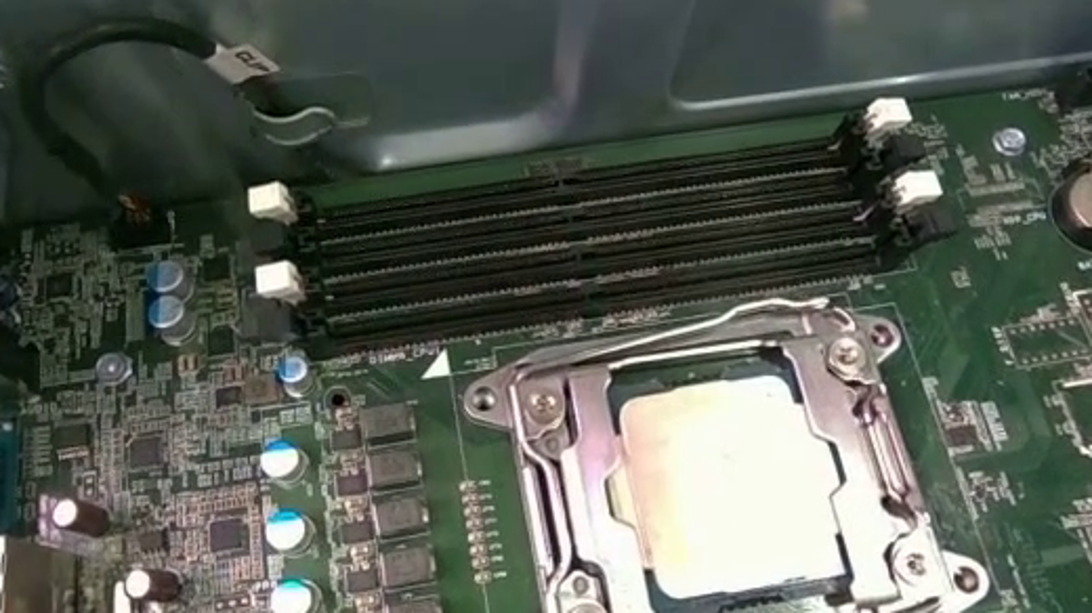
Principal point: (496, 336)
Prompt: xyz of the pale silver-grey square cpu relative to the camera, in centimetres, axes x forward, y right, z down.
Response: [17.4, 4.8, 3.0]

